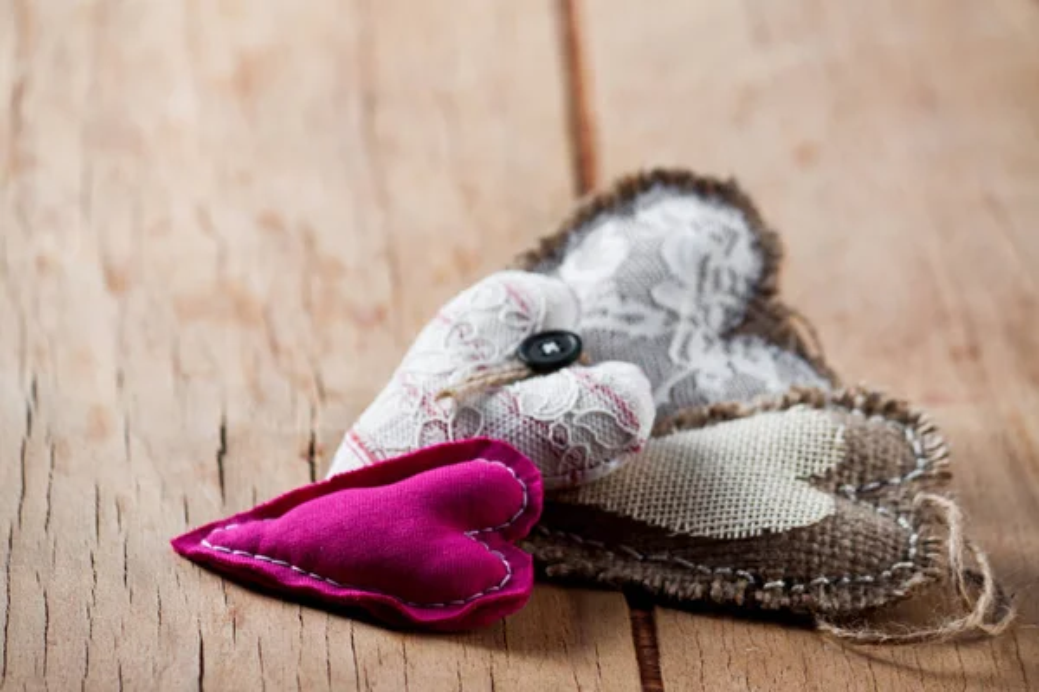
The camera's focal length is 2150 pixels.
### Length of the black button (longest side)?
Approximately 12 mm

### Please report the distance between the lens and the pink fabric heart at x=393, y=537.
Approximately 382 mm

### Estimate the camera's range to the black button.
Approximately 411 mm

